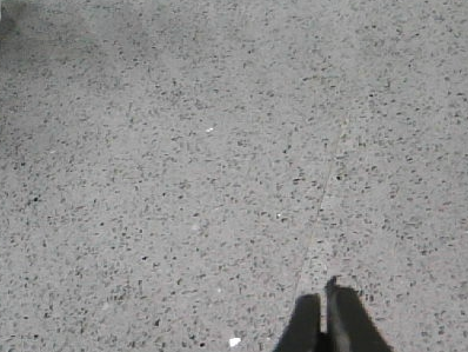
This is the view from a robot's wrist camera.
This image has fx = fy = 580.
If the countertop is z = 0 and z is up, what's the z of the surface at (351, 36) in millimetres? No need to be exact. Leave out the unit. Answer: 0
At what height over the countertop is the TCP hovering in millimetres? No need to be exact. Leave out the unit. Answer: 117
